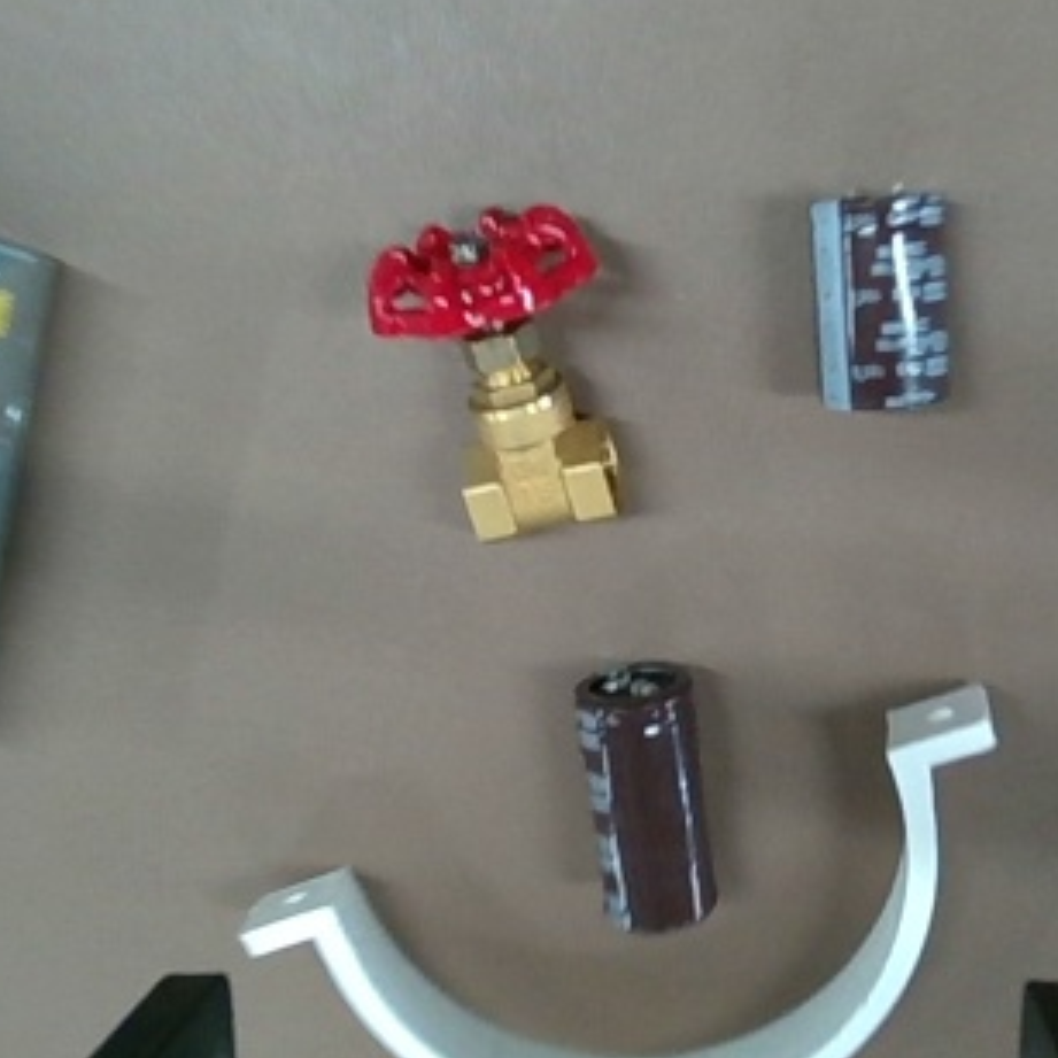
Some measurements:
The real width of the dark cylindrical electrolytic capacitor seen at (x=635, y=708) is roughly 2.6 centimetres.
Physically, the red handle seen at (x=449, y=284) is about 4.8 centimetres in length.
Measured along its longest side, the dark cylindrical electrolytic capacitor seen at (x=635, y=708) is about 6.5 centimetres.
